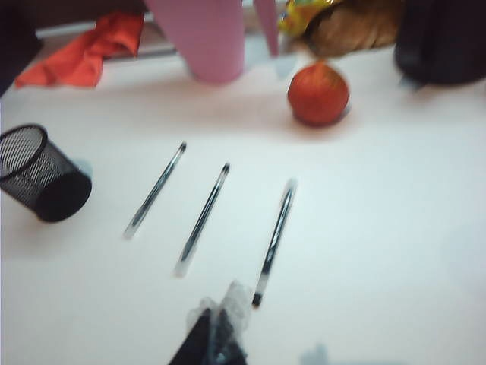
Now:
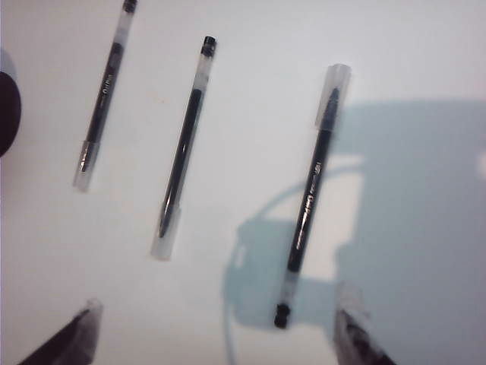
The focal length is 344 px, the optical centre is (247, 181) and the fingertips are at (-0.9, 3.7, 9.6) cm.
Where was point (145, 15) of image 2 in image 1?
[191, 153]
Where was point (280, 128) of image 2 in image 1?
[261, 205]
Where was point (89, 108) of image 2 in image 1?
[145, 193]
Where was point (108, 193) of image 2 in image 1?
[148, 238]
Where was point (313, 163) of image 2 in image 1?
[278, 219]
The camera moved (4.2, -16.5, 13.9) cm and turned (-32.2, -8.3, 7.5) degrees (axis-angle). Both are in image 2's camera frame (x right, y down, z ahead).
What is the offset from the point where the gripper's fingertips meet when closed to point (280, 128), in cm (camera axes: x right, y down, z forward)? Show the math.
In image 1: (261, 205)
Lens distortion: small
Corrected for the turn = (261, 205) rotated by (32.2, 8.3, -7.5) degrees = (307, -11)
Disparity in y = -11 − 128 = -139 px
Pixels from centre = -11 − 181 = -192 px
Depth = (focal length × move down − pixels from centre × move ahead) / disparity = (344 × (-16.5) − (-192) × 13.9) / (-139) = (-5676 − (-2668.8)) / (-139) = -3007.2 / (-139) = 21.6 cm
Right of the camera = (x − centre x) × depth / focal length = (280 − 247) × 21.6 / 344 = 2.1 cm
Down from the camera = (y − centre y) × depth / focal length = (128 − 181) × 21.6 / 344 = -3.3 cm
Offset = (right, down, depth) − fingertips = (2.1, -3.3, 21.6) − (-0.9, 3.7, 9.6) = (3.0, -7.0, 12.0) cm
If I closed now, would that point be between the fingertips? no
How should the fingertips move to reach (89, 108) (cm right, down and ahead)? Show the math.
In image 1: (145, 193)
Lens distortion: small
Corrected for the turn = (145, 193) rotated by (32.2, 8.3, -7.5) degrees = (177, -3)
Disparity in y = -3 − 108 = -111 px
Pixels from centre = -3 − 181 = -184 px
Depth = (focal length × move down − pixels from centre × move ahead) / disparity = (344 × (-16.5) − (-184) × 13.9) / (-111) = (-5676 − (-2557.6)) / (-111) = -3118.4 / (-111) = 28.1 cm
Right of the camera ≈ -12.7 cm
Down from the camera ≈ -5.9 cm
Offset = (right, down, depth) − fingertips = (-12.7, -5.9, 28.1) − (-0.9, 3.7, 9.6) = (-11.8, -9.6, 18.5) cm
If I closed now, would that point be between the fingertips? no
